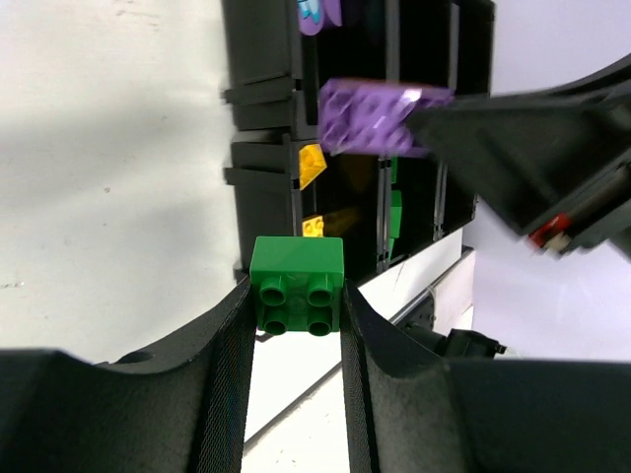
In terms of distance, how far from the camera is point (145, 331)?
0.286 metres

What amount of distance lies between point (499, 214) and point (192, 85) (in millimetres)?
224

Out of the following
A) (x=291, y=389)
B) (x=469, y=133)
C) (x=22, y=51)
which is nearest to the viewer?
(x=469, y=133)

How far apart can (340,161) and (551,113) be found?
0.718ft

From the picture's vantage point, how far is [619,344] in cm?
66.3

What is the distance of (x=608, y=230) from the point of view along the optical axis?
0.554 ft

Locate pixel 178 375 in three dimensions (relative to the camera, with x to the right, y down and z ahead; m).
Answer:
(-0.023, 0.023, 0.065)

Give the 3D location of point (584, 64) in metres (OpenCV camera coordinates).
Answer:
(0.395, -0.256, 0.558)

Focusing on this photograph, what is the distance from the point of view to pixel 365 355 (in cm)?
8.1

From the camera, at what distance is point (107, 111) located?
239 mm

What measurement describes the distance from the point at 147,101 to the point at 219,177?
0.077m

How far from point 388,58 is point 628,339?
26.14 inches

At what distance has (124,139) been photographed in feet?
0.821

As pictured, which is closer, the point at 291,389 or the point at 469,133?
the point at 469,133

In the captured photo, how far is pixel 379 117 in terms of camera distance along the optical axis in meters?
0.192

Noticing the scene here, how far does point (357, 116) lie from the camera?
0.192 meters

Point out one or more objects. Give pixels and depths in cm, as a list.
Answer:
- green brick (295,265): 12.7 cm
- purple brick (380,119): 19.2 cm

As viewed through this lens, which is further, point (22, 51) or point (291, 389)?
point (291, 389)
